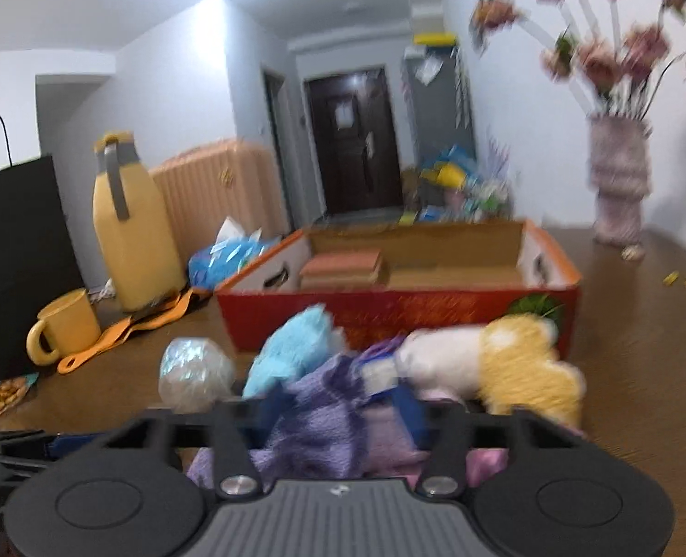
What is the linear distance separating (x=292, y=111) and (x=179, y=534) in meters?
4.623

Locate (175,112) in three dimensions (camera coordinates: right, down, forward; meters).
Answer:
(-1.521, -1.551, 2.605)

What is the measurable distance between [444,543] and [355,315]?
0.248 meters

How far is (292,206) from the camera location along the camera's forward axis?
12.895ft

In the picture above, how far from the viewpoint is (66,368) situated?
352 millimetres

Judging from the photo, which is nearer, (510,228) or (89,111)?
(510,228)

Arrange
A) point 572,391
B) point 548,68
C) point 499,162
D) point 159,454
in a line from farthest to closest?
point 499,162 → point 548,68 → point 572,391 → point 159,454

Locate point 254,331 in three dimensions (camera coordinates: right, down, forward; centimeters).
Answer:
(-8.7, 5.1, 32.6)

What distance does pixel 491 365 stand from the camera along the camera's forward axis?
19.6 cm

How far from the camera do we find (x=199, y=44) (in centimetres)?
235.3

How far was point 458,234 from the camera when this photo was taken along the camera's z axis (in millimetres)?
451

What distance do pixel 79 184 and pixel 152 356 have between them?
13.382 ft

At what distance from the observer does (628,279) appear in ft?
1.161

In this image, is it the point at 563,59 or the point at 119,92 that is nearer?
the point at 563,59

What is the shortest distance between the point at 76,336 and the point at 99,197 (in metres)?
0.235

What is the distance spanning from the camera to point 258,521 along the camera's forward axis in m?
0.042

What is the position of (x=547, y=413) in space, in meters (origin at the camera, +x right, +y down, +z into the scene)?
(0.111, 0.071, 0.151)

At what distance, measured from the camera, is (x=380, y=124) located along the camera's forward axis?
4.420 m

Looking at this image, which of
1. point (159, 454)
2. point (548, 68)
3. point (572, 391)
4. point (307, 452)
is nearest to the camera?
point (159, 454)

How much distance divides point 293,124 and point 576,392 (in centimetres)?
446.2

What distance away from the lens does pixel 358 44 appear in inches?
156.85

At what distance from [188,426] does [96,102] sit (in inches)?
165.56
